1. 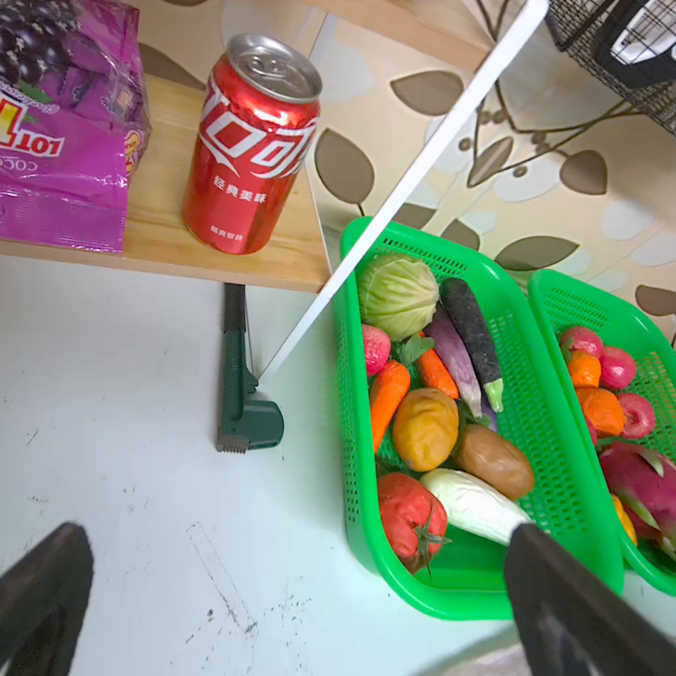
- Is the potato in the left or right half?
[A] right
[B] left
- A
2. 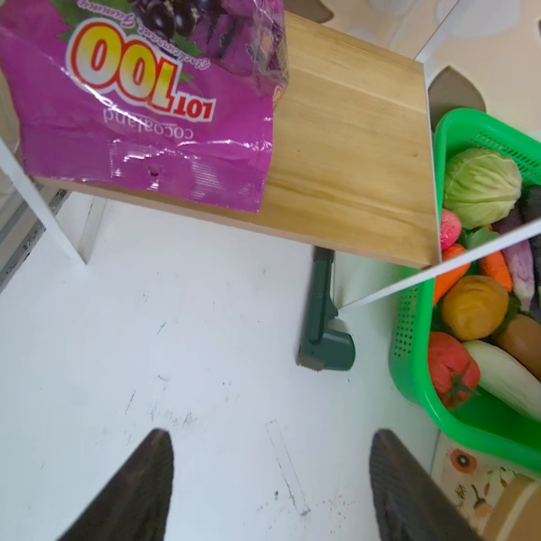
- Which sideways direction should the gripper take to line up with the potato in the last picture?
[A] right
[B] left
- A
